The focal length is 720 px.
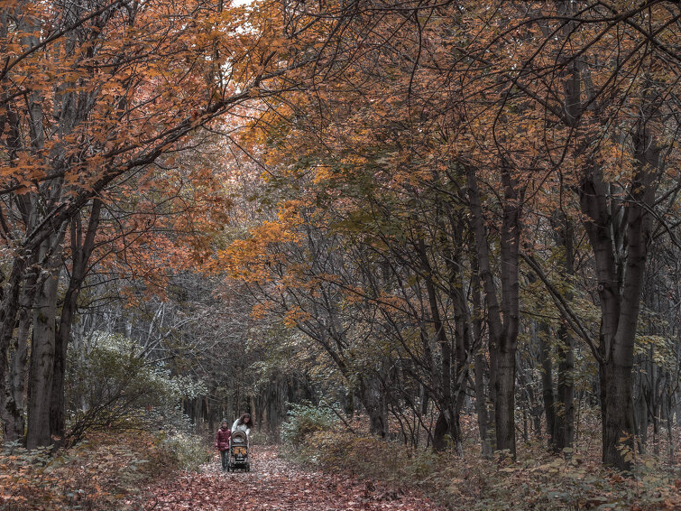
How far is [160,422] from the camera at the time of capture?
2440cm

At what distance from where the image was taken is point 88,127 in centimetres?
917

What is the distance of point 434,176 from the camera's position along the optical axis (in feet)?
46.1

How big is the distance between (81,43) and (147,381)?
11358 millimetres

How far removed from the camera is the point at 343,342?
2047cm

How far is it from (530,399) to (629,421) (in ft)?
54.3

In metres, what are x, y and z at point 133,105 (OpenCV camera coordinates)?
(-3.03, -2.20, 10.21)

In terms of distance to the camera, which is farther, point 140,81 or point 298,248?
point 298,248

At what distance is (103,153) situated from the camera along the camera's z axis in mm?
8386

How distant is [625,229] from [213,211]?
5.98m

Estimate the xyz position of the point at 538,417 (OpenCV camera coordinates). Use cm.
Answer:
(635, 524, 2401)

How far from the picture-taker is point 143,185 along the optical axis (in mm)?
12826

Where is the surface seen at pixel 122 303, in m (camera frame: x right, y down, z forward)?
(-6.74, 1.49, 21.59)

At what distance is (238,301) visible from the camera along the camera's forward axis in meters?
27.7

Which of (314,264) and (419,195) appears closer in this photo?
(419,195)

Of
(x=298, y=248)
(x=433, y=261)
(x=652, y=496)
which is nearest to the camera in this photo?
(x=652, y=496)

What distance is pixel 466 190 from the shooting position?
13.1m

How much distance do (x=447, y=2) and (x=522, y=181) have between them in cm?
541

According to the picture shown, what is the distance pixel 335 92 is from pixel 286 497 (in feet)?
28.4

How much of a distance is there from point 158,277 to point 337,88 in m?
6.28

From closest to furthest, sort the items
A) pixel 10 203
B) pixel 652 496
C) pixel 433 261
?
pixel 652 496 < pixel 10 203 < pixel 433 261

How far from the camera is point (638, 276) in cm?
888
